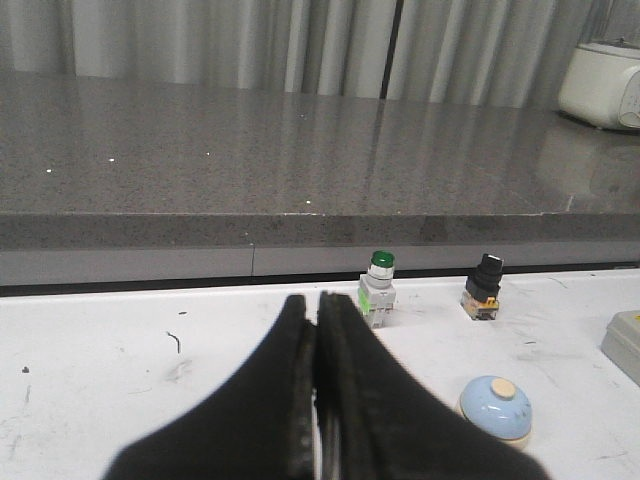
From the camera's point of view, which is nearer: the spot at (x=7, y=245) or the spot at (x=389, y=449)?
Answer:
The spot at (x=389, y=449)
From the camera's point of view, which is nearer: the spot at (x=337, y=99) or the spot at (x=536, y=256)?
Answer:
The spot at (x=536, y=256)
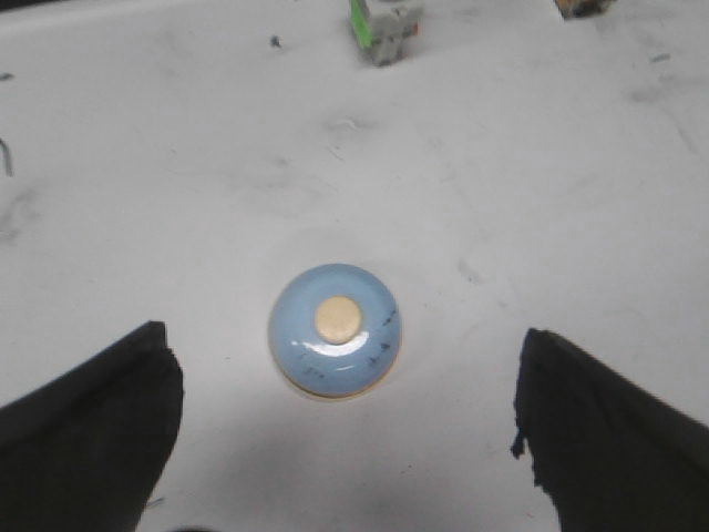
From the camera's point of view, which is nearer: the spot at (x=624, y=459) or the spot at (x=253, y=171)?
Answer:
The spot at (x=624, y=459)
